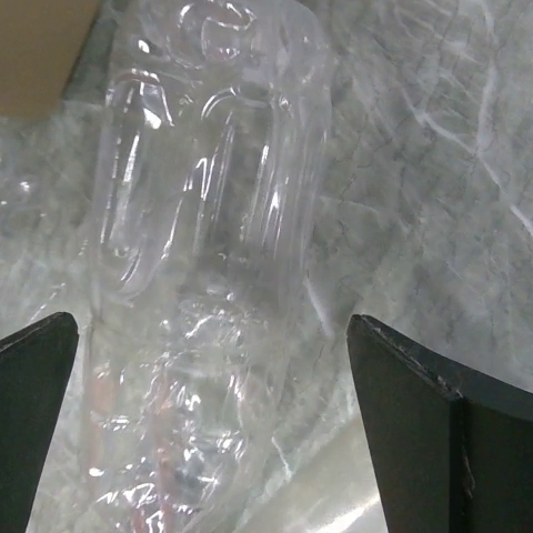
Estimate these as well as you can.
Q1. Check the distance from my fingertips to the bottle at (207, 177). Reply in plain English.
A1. approx 6.2 centimetres

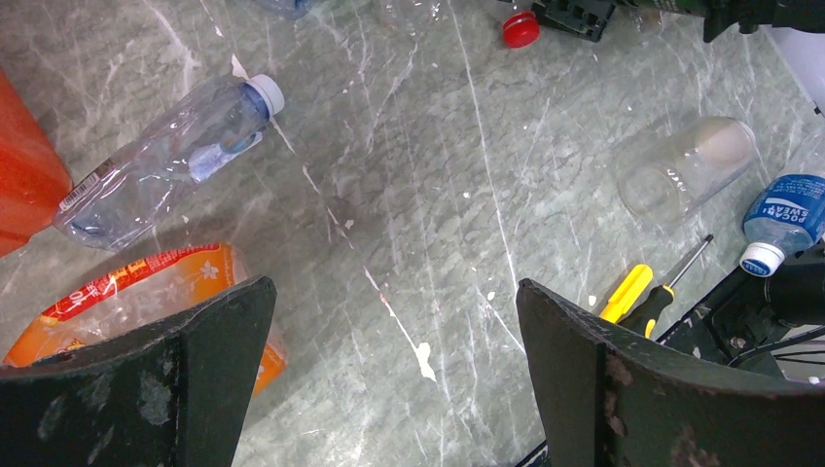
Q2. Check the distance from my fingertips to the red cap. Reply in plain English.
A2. approx 34.2 centimetres

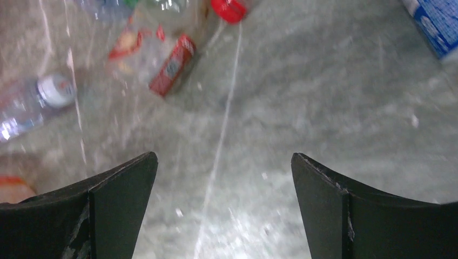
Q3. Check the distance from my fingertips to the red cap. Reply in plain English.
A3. approx 13.4 centimetres

